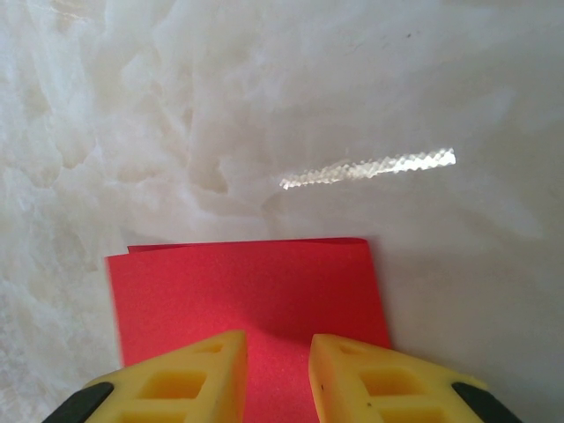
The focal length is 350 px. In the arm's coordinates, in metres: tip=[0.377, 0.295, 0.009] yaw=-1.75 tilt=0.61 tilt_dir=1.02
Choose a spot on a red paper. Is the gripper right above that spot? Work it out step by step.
Red paper: pixel (285, 291)
Spot straight below the gripper: (290, 341)
Error right in the image ≈ -0.002 m
Error up in the image ≈ 0.015 m
Image right, in the arm's axes = (cos(yaw), sin(yaw)) = (cos(-1.75), sin(-1.75)) = (-0.178, -0.984)
Image up, in the arm's axes = (-sin(yaw), cos(yaw)) = (0.984, -0.178)
Move = error right · image right + error up · image up = -0.002 · (-0.178, -0.984) + 0.015 · (0.984, -0.178) = (0.015, -0.001) m
New position = tip + move = (0.377, 0.295) + (0.015, -0.001) = (0.392, 0.294) m
Distance to move = √(0.015² + (-0.001)²) = 0.015 m
Lined up (within 0.02 m)? 0.015 < 0.02, so yes
